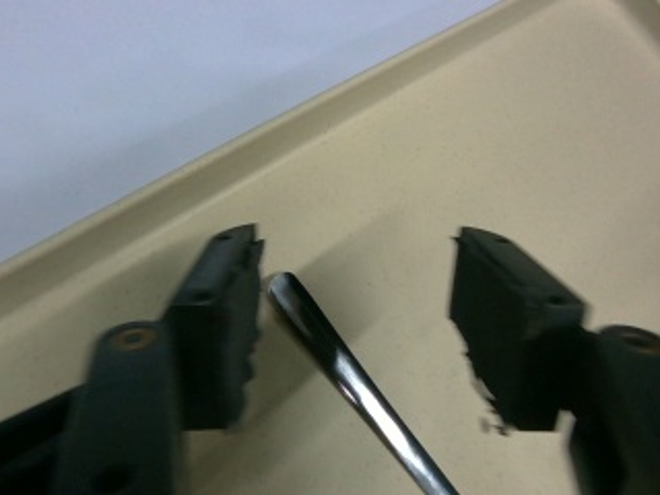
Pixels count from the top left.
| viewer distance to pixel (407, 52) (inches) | 6.2 |
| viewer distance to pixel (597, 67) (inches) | 8.0 |
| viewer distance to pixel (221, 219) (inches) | 5.1 |
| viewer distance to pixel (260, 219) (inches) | 5.3 |
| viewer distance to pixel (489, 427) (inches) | 5.4 |
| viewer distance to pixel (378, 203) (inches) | 5.8 |
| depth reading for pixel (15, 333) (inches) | 4.2 |
